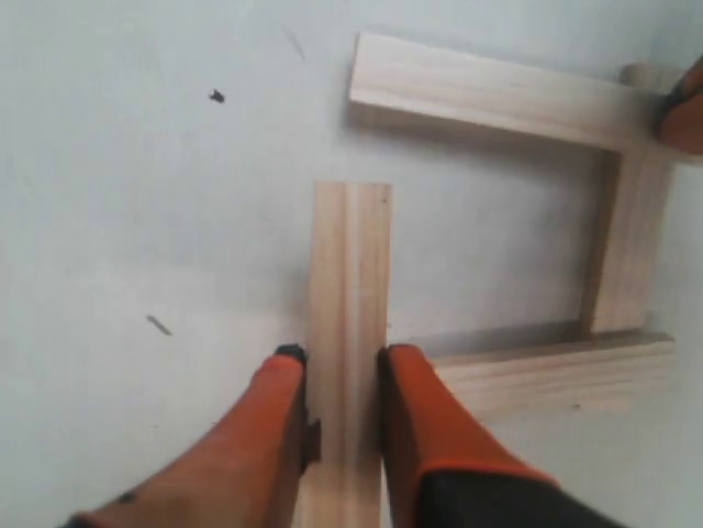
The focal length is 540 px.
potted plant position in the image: not in frame
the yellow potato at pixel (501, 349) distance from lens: not found
the table at pixel (133, 198) distance to camera: 0.15 m
